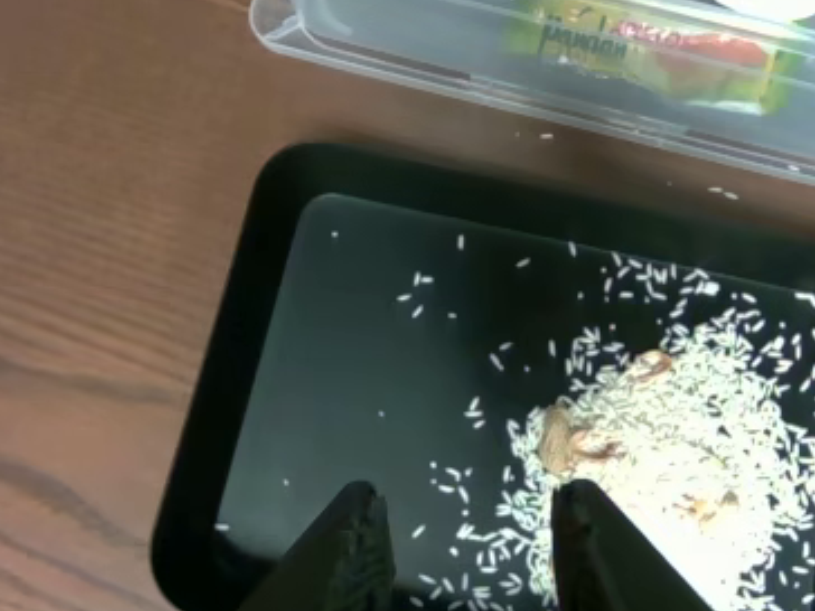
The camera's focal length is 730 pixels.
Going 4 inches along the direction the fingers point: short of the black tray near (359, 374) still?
yes
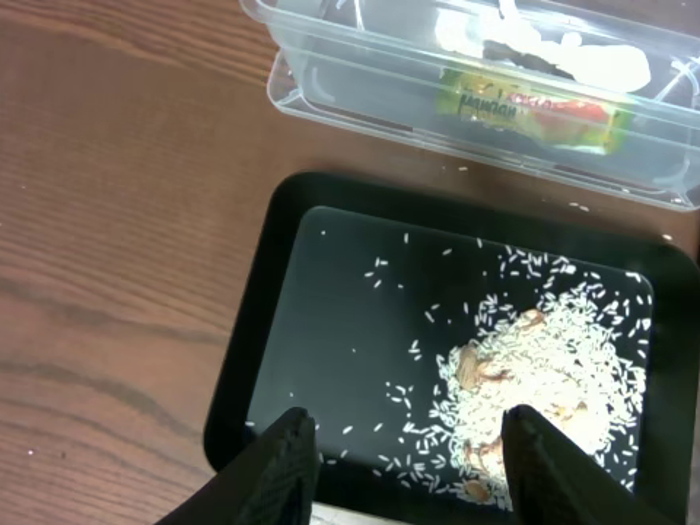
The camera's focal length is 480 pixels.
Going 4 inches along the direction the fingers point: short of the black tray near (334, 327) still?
yes
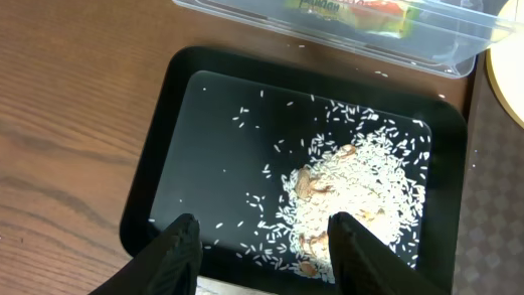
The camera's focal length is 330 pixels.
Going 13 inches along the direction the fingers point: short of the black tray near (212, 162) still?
no
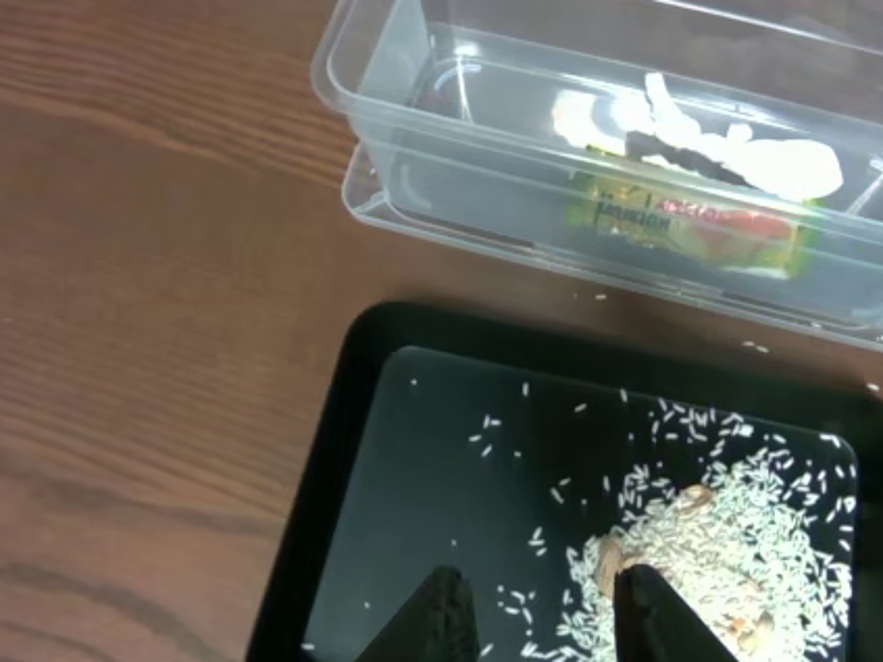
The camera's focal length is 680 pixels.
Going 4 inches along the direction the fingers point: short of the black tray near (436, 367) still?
yes
